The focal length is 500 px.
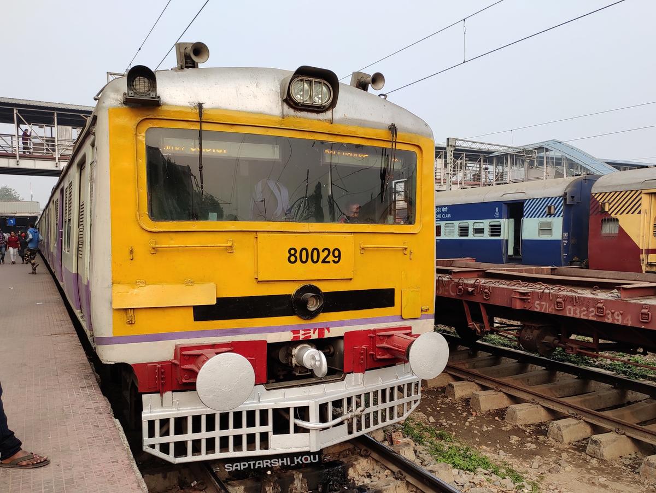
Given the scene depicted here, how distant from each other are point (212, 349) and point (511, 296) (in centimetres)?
413

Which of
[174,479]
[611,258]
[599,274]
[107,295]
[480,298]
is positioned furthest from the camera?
[611,258]

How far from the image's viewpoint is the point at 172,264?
3.72 metres

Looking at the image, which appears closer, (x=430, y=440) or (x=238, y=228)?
(x=238, y=228)

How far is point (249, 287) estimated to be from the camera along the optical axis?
12.9 feet

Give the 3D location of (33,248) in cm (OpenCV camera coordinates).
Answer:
(-1036, 7, 1775)

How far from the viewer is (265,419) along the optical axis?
455 cm

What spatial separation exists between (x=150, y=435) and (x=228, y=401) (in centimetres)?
188

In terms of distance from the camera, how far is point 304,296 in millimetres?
4062

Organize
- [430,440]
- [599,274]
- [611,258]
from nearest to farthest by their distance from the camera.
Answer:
[430,440] < [599,274] < [611,258]

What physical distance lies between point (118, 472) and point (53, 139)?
28.2 meters

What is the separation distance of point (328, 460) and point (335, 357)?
0.98 metres

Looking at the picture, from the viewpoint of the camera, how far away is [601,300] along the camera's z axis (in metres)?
5.32

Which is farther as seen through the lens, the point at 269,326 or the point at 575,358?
the point at 575,358

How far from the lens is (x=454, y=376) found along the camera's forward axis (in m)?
7.50

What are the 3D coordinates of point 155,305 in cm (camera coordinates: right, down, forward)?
(-125, 43, 366)

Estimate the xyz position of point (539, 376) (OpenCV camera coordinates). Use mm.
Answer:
(2961, 1827, 7070)

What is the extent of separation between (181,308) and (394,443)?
2.67 metres

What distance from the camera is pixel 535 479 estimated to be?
4.76 metres

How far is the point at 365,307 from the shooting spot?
4465 millimetres

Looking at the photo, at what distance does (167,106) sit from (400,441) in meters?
3.82

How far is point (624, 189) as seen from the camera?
9.78m
